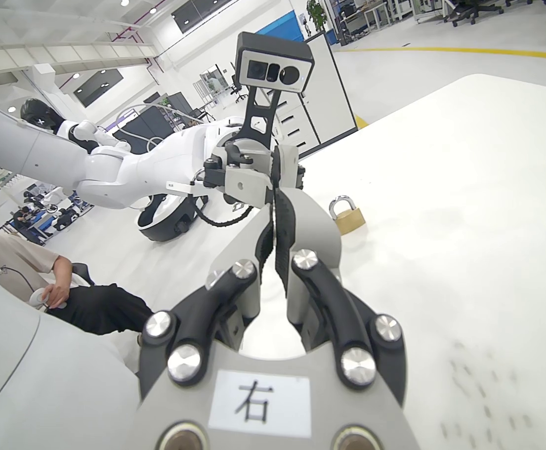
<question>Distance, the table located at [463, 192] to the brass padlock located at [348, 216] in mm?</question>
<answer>145 millimeters</answer>
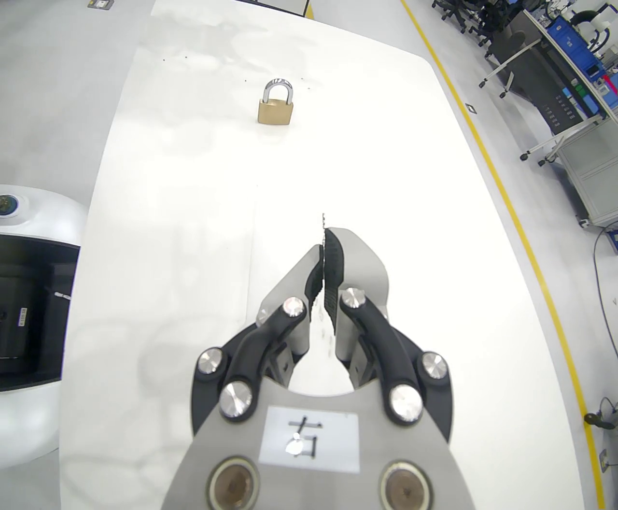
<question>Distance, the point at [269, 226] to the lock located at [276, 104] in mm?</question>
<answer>168 millimeters</answer>
